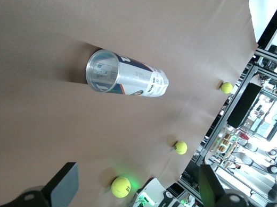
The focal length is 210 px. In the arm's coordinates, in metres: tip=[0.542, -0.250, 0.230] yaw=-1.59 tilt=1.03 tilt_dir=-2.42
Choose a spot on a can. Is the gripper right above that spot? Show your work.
Can: pixel (126, 74)
Going straight down, the gripper lands at: (13, 65)
Error right in the image: about 0.139 m
Error up in the image: about -0.066 m
Image right, in the arm's axes = (cos(yaw), sin(yaw)) = (cos(-1.59), sin(-1.59)) = (-0.019, -1.000)
Image up, in the arm's axes = (-sin(yaw), cos(yaw)) = (1.000, -0.019)
Move = error right * image right + error up * image up = 0.139 * (-0.019, -1.000) + (-0.066) * (1.000, -0.019) = (-0.069, -0.138) m
Target = tip + move = (0.542, -0.250) + (-0.069, -0.138) = (0.473, -0.388) m
Distance to move = sqrt((-0.069)^2 + (-0.138)^2) = 0.154 m
Lined up (within 0.02 m)? 0.154 >= 0.02, so no
